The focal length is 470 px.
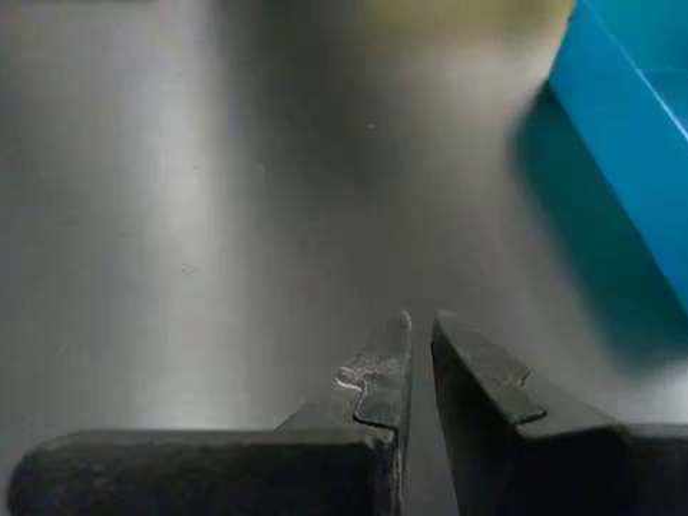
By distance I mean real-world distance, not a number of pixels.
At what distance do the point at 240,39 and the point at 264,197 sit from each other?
14.1 centimetres

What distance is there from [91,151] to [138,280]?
8.8 cm

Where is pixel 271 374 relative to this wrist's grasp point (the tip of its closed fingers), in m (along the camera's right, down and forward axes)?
(-0.053, 0.035, 0.110)

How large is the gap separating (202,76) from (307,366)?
8.06 inches

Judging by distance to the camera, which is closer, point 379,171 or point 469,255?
point 469,255

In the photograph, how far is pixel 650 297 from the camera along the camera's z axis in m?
0.264

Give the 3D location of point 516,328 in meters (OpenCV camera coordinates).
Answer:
(0.092, 0.038, 0.244)

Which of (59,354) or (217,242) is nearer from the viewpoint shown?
(59,354)

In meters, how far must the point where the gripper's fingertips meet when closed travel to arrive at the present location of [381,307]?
0.134

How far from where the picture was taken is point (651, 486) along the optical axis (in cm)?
3.4

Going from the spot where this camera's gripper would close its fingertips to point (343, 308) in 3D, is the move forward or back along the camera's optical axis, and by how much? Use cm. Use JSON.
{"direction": "forward", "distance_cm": 13.1}

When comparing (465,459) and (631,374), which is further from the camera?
(631,374)

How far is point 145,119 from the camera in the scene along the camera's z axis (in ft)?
0.942

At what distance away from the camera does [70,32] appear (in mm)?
318

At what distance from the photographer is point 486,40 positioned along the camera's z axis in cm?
37.6

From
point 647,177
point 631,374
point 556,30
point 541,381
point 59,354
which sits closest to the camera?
point 541,381

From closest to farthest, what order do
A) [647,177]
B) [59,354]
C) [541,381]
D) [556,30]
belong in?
[541,381] → [59,354] → [647,177] → [556,30]

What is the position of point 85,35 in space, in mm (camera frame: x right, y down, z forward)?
(-167, -145, 318)

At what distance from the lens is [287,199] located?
0.270 metres

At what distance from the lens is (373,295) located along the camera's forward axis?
24.4 cm

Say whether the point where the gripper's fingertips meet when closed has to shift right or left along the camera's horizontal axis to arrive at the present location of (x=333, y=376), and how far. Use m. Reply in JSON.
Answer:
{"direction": "left", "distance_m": 0.025}

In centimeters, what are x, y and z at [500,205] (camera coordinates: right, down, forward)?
(9.9, -3.3, 28.7)

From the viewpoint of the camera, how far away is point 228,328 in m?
0.227

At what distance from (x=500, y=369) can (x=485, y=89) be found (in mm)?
317

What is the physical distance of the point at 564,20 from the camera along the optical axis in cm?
41.0

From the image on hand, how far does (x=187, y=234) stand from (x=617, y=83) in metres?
0.276

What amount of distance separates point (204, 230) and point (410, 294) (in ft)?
0.373
